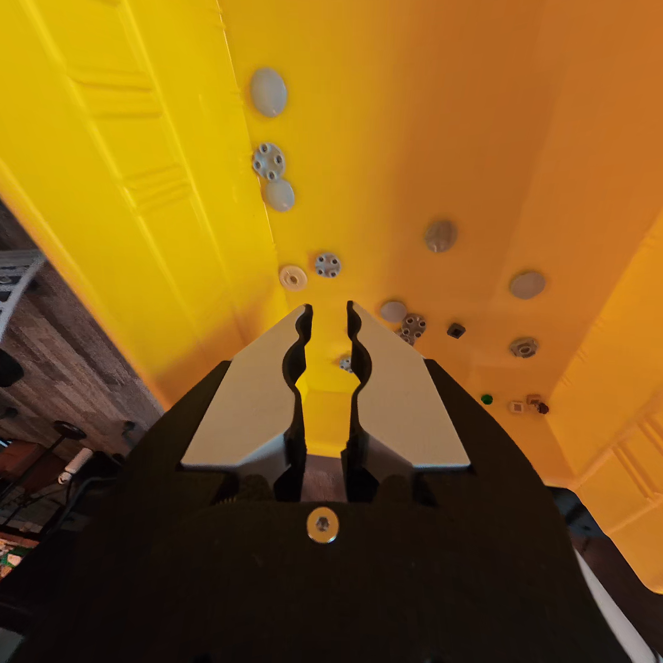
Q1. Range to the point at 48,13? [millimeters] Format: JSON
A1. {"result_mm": 61}

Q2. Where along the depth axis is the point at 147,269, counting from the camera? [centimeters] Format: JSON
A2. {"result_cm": 9.1}

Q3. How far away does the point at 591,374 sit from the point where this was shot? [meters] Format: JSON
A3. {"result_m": 0.162}

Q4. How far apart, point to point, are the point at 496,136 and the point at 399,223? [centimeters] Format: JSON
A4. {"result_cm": 5.1}

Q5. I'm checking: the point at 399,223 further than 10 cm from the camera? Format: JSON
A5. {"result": true}

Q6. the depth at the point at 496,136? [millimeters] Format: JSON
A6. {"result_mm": 116}

